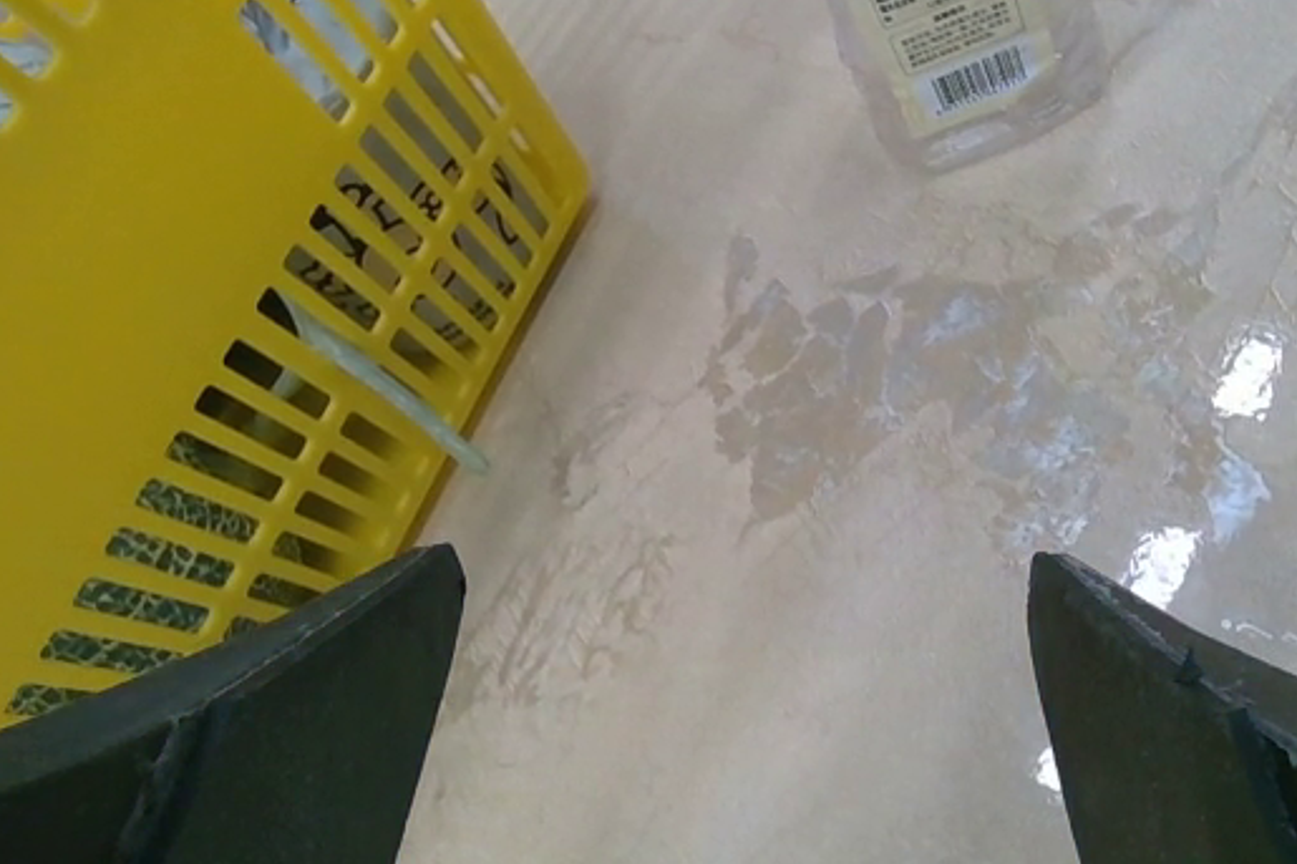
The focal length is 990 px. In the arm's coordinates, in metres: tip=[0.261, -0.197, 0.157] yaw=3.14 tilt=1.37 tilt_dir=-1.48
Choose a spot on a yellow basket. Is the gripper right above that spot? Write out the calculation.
Yellow basket: pixel (270, 154)
Going straight down, the gripper lands at: (981, 741)
Offset right in the image ≈ -0.153 m
Offset up in the image ≈ 0.148 m
Image right, in the arm's axes = (cos(yaw), sin(yaw)) = (cos(3.14), sin(3.14)) = (-1.000, 0.002)
Image up, in the arm's axes = (-sin(yaw), cos(yaw)) = (-0.002, -1.000)
Move = offset right * image right + offset up * image up = -0.153 * (-1.000, 0.002) + 0.148 * (-0.002, -1.000) = (0.153, -0.148) m
New position = tip + move = (0.261, -0.197) + (0.153, -0.148) = (0.414, -0.345) m
Distance to move = sqrt(0.153^2 + (-0.148)^2) = 0.213 m
Lined up (within 0.02 m)? 0.213 >= 0.02, so no
